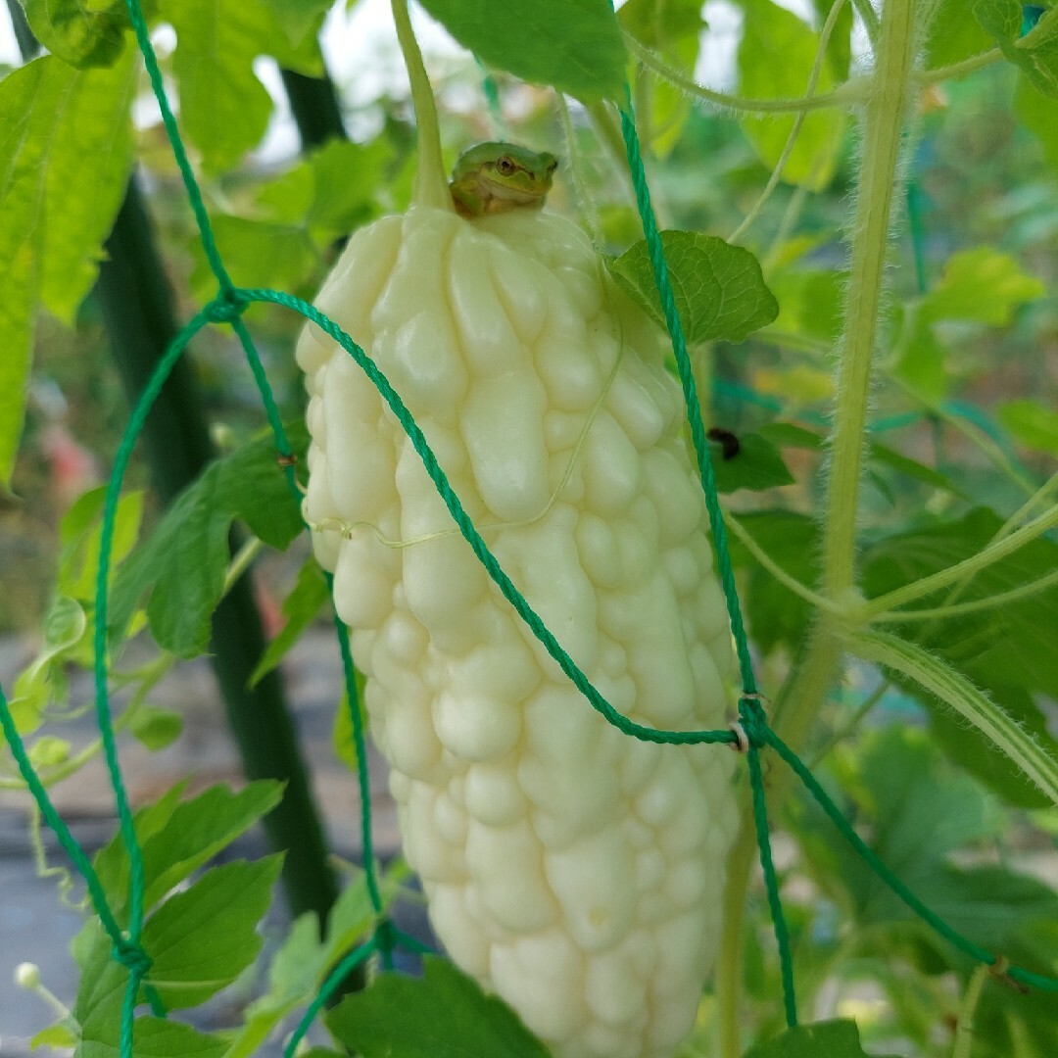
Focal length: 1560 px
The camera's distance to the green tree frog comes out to ten inches.
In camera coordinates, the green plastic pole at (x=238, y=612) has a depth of fourteen inches.
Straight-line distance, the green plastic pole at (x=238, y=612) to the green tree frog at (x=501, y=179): six inches.
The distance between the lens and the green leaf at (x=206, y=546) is eleven inches.
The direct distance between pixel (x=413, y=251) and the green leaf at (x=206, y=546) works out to three inches.
